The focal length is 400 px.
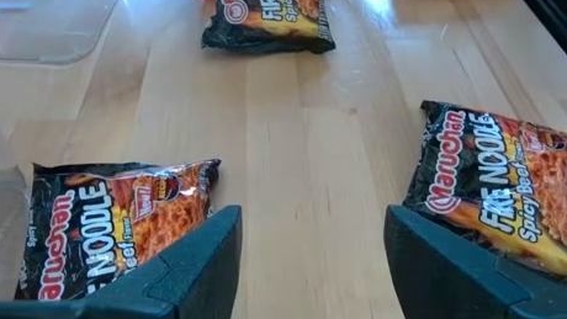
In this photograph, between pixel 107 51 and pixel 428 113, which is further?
pixel 107 51

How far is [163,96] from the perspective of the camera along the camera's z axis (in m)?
0.346

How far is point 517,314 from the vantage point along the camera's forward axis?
2.25 inches

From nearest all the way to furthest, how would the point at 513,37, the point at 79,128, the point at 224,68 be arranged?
the point at 79,128, the point at 224,68, the point at 513,37

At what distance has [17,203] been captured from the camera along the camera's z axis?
0.264 meters

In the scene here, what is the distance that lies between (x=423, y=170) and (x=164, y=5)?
1.063ft

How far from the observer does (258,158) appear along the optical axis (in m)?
0.310

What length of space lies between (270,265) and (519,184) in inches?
6.69

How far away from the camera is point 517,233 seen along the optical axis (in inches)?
9.56

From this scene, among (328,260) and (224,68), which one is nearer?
(328,260)

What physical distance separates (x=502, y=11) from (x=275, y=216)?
0.370 m

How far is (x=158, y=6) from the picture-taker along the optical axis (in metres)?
0.431

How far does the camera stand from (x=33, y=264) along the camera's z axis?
0.228 m

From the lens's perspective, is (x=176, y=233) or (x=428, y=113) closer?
(x=176, y=233)

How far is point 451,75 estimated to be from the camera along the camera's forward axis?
0.380 meters

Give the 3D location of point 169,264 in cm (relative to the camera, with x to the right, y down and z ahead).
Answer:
(-2.0, 1.9, 7.0)

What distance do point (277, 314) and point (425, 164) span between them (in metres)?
0.149

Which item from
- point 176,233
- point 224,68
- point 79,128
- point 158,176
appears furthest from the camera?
point 224,68

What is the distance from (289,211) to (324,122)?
0.091 m

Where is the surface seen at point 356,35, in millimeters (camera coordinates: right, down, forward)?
(76, -129, 412)

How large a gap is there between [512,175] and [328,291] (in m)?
0.143

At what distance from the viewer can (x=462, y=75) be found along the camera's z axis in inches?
14.97

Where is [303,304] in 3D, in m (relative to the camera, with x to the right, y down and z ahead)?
(0.012, 0.088, 0.244)
